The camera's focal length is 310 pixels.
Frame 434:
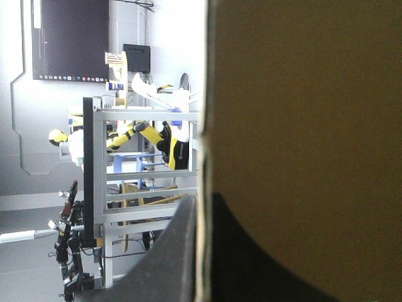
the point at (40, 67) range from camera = 4.69 meters
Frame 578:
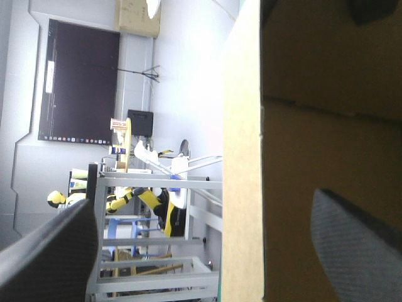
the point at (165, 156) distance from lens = 3.46 meters
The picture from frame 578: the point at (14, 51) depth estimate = 4.87 meters
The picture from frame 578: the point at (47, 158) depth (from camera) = 4.93 meters
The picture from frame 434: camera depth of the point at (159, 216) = 1.82 meters
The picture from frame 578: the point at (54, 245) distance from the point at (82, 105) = 5.27 meters
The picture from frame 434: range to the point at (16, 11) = 4.53 meters
